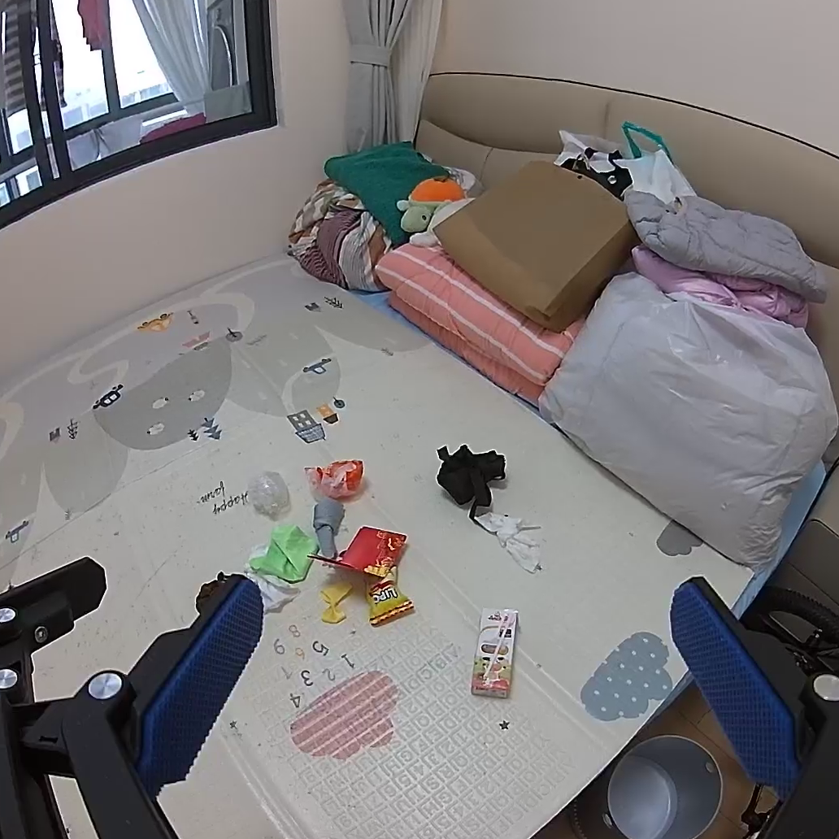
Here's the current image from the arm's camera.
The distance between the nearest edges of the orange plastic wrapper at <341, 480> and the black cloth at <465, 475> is 13.1 cm.
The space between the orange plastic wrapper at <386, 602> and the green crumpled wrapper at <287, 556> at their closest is 11.1 cm.
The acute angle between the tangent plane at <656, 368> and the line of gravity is 25 deg.
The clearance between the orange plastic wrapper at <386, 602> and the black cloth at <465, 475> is 16.2 cm.
